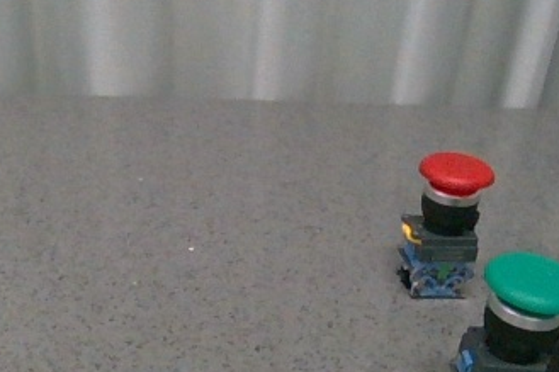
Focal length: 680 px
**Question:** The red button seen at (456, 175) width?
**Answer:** 3.6 cm

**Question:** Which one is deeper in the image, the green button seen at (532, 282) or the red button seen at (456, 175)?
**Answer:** the red button

